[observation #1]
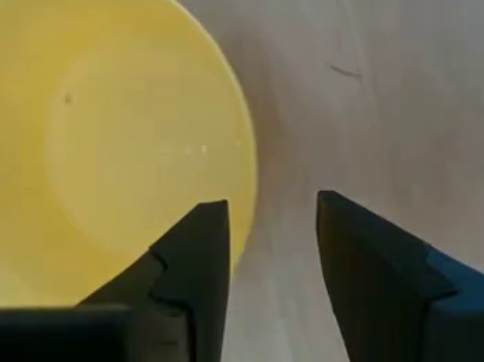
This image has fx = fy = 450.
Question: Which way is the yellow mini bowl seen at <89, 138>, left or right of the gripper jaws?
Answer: Left.

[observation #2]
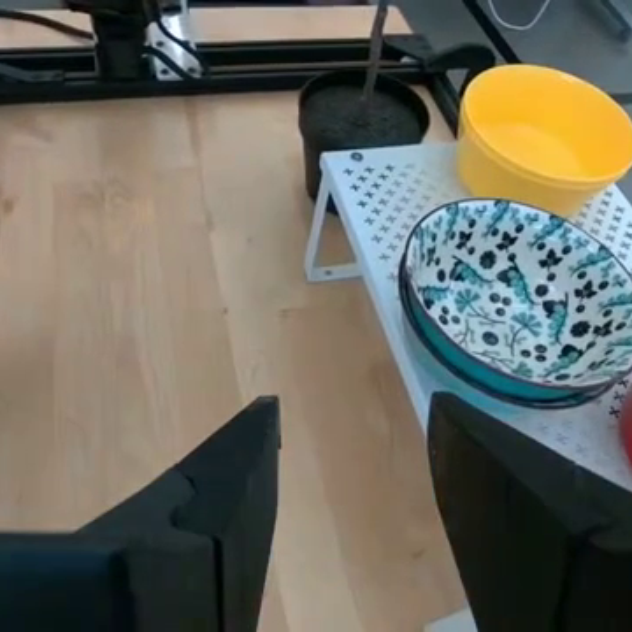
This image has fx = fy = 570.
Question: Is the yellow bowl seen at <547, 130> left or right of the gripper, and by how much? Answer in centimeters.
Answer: That's 18.1 centimeters to the right.

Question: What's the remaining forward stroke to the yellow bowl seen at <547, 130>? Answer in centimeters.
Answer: That'd be 35.5 centimeters.

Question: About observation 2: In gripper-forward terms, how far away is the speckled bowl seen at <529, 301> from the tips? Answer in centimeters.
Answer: About 21.2 centimeters along the axis.

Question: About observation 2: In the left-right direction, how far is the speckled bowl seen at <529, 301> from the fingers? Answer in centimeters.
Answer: It comes to 12.5 centimeters to the right.

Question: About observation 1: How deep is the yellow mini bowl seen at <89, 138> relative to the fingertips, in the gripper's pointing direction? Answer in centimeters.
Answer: About 7.7 centimeters.

